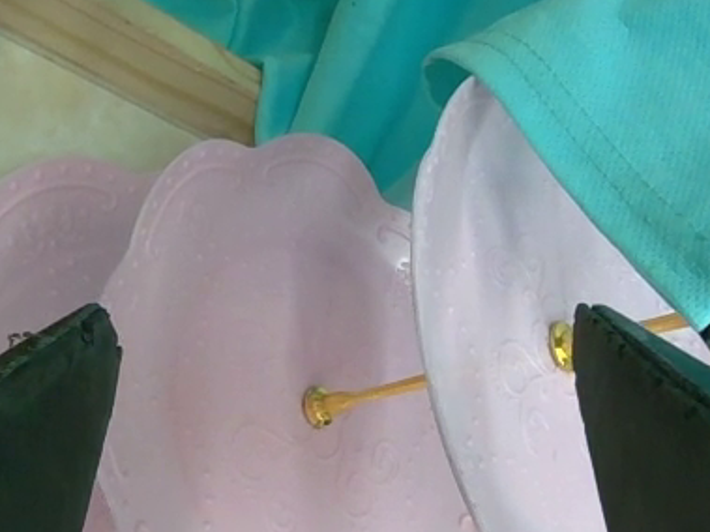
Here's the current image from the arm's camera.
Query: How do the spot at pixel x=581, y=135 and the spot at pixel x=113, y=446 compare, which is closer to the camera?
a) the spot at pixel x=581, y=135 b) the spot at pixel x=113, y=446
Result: a
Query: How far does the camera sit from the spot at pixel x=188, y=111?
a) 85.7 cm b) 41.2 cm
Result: b
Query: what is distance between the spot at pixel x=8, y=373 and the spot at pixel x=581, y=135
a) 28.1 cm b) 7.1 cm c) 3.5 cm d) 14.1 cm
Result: d
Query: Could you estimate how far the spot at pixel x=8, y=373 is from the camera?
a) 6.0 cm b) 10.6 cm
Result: b
